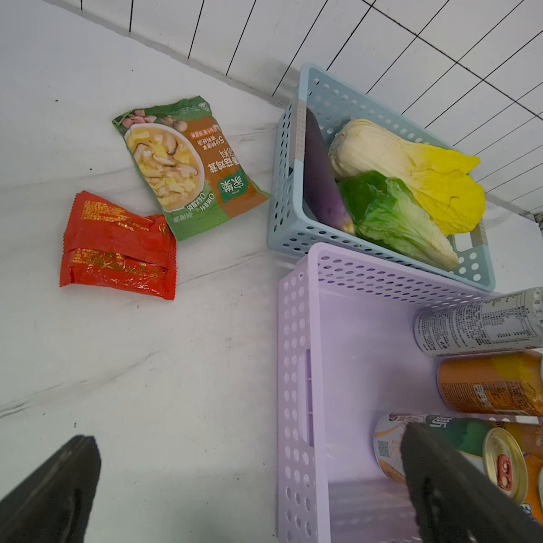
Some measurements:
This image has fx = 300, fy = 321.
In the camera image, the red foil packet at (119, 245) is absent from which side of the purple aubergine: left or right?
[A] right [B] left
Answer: [A]
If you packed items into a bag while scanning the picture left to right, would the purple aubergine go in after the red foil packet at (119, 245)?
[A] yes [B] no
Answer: [A]
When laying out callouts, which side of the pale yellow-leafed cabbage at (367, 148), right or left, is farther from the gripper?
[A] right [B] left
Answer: [A]
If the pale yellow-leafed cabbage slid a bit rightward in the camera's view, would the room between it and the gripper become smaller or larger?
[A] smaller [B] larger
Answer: [B]
